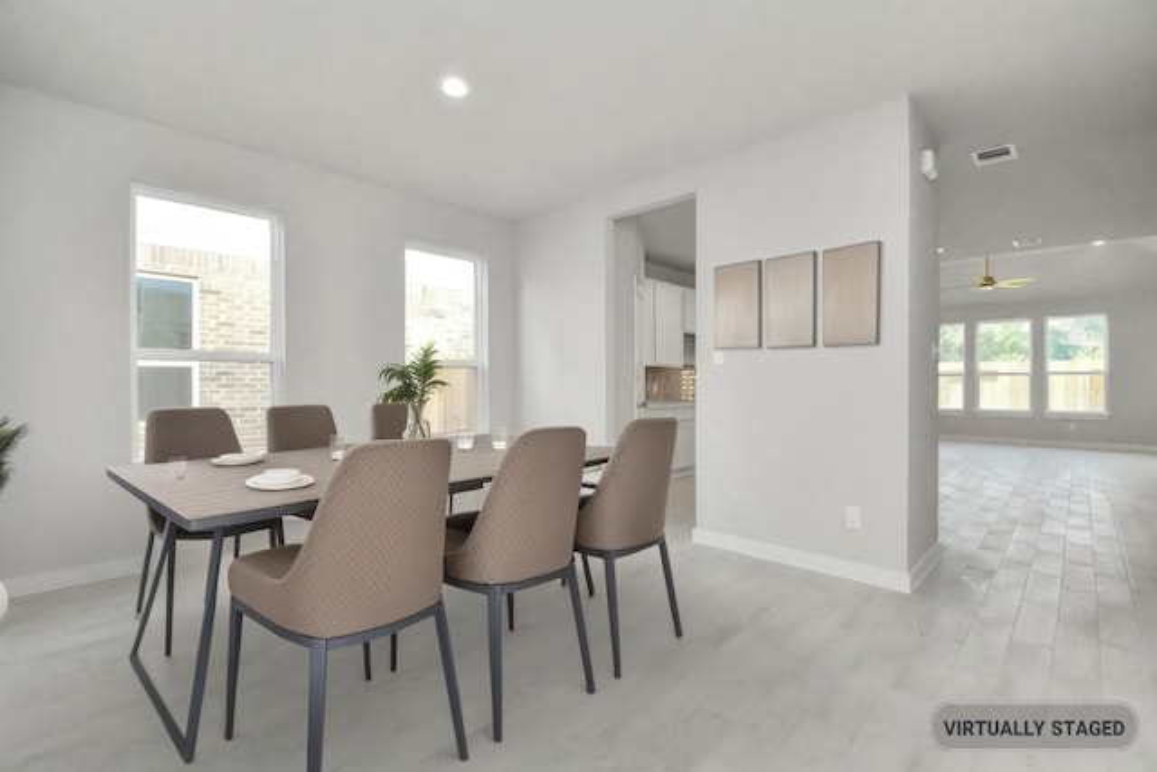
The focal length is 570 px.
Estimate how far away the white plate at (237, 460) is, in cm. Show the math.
Endpoints: (209, 460), (264, 459)
Actual size ≈ 22.4 cm
Size in pixels = √((264 - 209)² + (460 - 459)²) = 55 px
Depth = focal length · actual size / size in pixels = 570 · 22.4 / 55 = 232.1 cm
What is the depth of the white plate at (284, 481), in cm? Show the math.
Endpoints: (245, 483), (315, 481)
Actual size ≈ 21.9 cm
Size in pixels = √((315 - 245)² + (483 - 481)²) = 70 px
Depth = focal length · actual size / size in pixels = 570 · 21.9 / 70 = 178.3 cm
